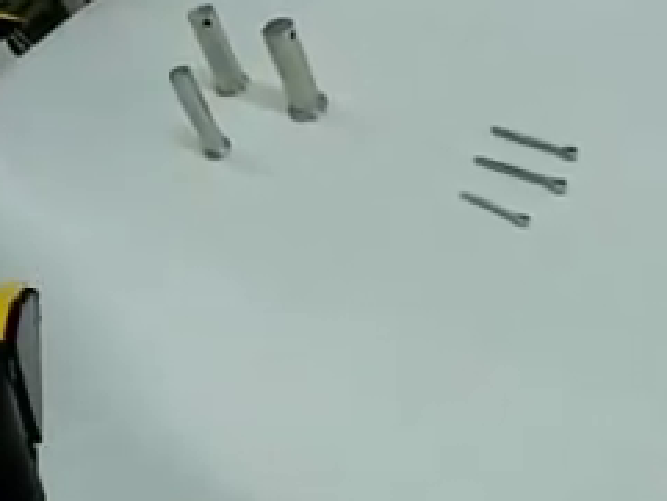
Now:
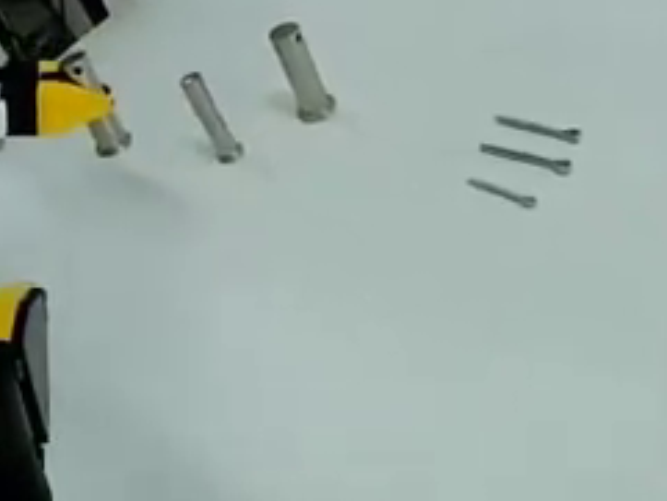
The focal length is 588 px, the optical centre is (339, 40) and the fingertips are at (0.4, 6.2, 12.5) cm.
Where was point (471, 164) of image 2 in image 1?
[465, 176]
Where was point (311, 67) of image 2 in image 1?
[304, 65]
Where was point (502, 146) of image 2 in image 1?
[497, 159]
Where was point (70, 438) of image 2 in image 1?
[61, 438]
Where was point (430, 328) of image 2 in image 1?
[418, 345]
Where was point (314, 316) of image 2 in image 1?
[300, 326]
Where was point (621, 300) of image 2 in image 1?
[613, 324]
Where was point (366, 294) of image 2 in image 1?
[354, 306]
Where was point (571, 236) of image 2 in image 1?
[567, 252]
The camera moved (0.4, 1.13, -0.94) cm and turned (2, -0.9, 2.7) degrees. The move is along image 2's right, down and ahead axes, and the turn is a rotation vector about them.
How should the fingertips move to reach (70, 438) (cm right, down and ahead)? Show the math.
Match in image 1: (61, 438)
Lens distortion: too large to triangulate
Estimated depth ≈ 21.4 cm
Right of the camera ≈ -13.0 cm
Down from the camera ≈ 19.3 cm
From the fingertips = (right, down, depth) − fingertips = (-13.0, 19.3, 21.4) − (0.4, 6.2, 12.5) = (-13.4, 13.1, 8.9) cm
Between the fingers? no
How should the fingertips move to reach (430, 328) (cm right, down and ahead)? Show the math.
Match in image 1: (418, 345)
Lens distortion: too large to triangulate
Estimated depth ≈ 22.8 cm
Right of the camera ≈ 3.9 cm
Down from the camera ≈ 12.3 cm
From the fingertips = (right, down, depth) − fingertips = (3.9, 12.3, 22.8) − (0.4, 6.2, 12.5) = (3.5, 6.1, 10.3) cm
Between the fingers? no
